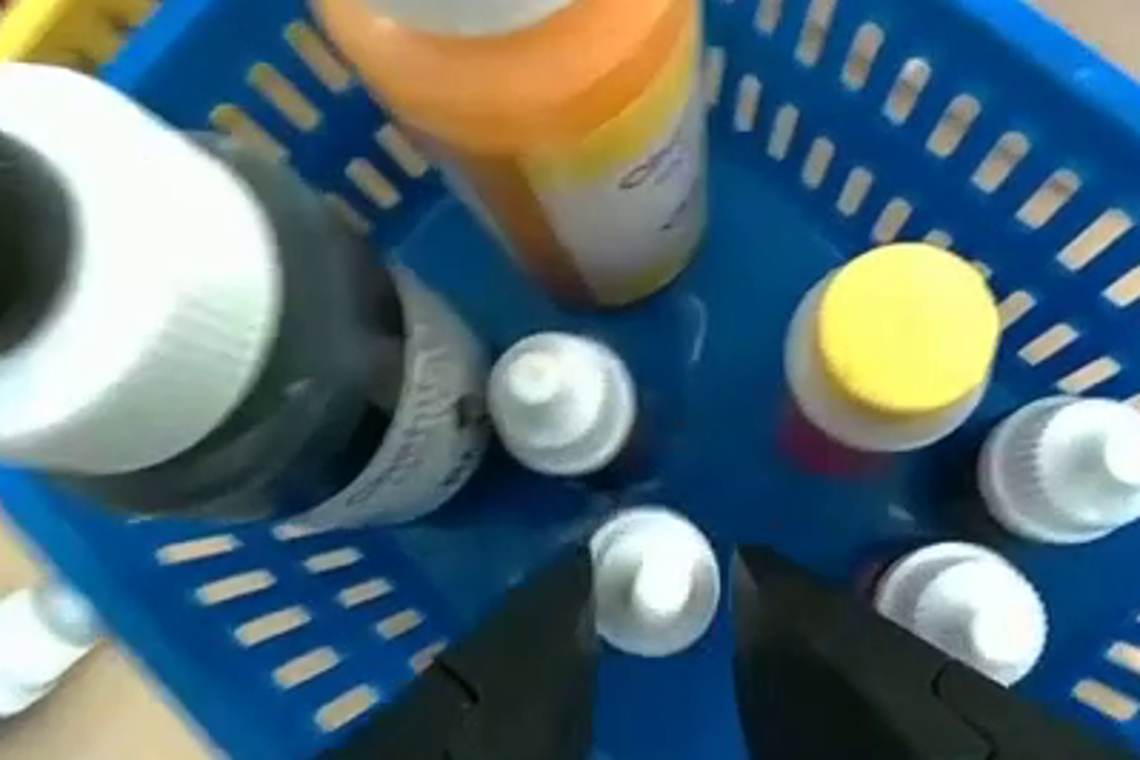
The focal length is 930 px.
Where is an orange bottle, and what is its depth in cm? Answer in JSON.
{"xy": [512, 27], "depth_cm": 7.1}
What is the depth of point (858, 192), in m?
0.14
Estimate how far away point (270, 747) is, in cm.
9.7
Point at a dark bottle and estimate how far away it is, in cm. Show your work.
Position in the image: (112, 312)
Endpoints: (10, 461), (135, 108)
Span in pixels = √((135 - 10)² + (461 - 108)²) = 374 px
Actual span ≈ 2.5 cm
Depth = focal length × actual span / span in pixels = 930 × 2.5 / 374 = 6.2 cm
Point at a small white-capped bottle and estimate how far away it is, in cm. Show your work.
Position in the image: (1075, 452)
Endpoints: (1074, 398), (1074, 541)
Span in pixels = 541 - 398 = 143 px
Actual span ≈ 1.6 cm
Depth = focal length × actual span / span in pixels = 930 × 1.6 / 143 = 10.4 cm
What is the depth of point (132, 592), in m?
0.10
